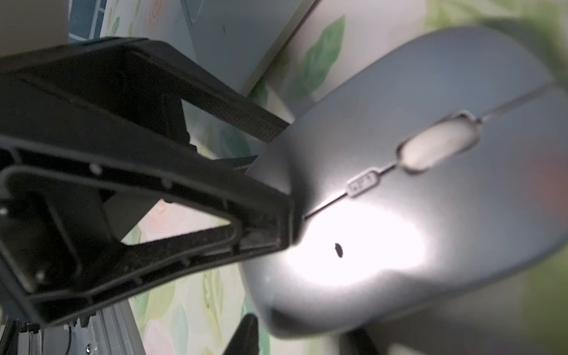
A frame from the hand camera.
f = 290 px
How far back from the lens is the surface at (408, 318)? 8.4 cm or so.
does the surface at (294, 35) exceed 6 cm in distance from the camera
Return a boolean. true
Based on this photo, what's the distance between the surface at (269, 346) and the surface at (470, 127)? My estimate is 11.0 cm.
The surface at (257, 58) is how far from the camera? I'd estimate 14.7 cm.
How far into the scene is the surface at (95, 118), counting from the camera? Estimated at 7.0 cm.
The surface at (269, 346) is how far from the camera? The depth is 12.5 cm.
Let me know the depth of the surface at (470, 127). That's 6.0 cm.
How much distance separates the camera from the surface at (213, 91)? The camera is 10.4 cm from the surface at (213, 91).
